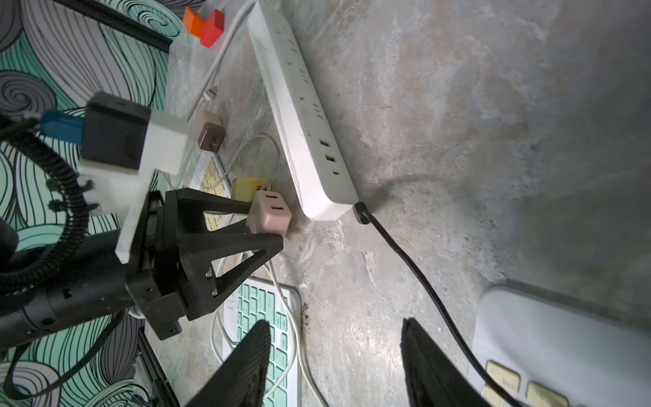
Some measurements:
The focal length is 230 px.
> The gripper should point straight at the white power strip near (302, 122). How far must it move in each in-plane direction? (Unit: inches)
1 left; 2 up
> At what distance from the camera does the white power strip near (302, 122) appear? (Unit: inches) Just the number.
7
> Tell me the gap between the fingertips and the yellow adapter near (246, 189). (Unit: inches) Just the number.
8
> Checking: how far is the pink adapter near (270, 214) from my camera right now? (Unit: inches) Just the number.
8
